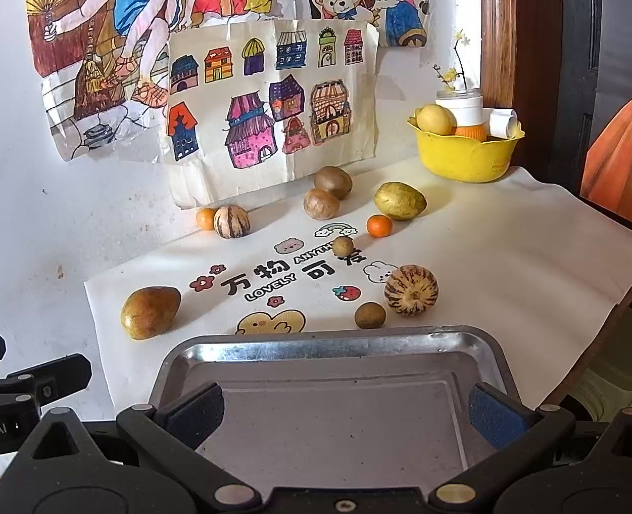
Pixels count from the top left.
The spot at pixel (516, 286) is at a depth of 39.3 centimeters.
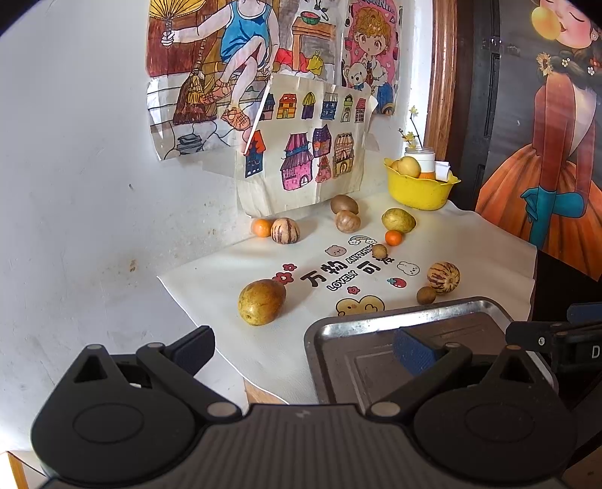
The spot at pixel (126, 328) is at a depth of 40.0 centimeters.
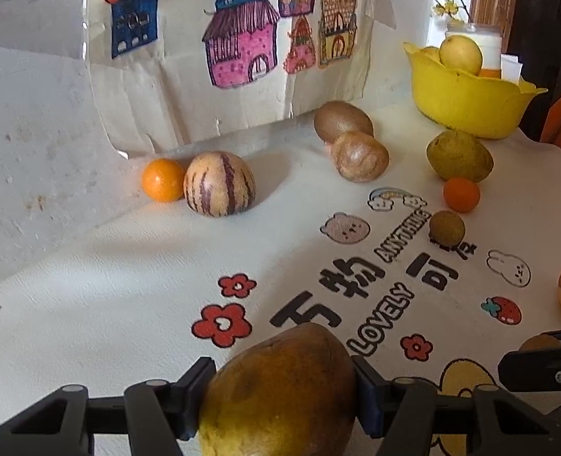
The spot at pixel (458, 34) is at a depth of 43.2 centimeters.
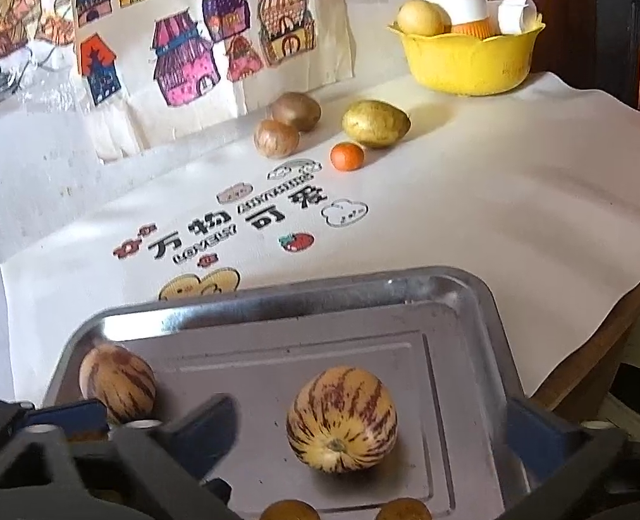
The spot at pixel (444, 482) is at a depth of 21.0 centimeters.
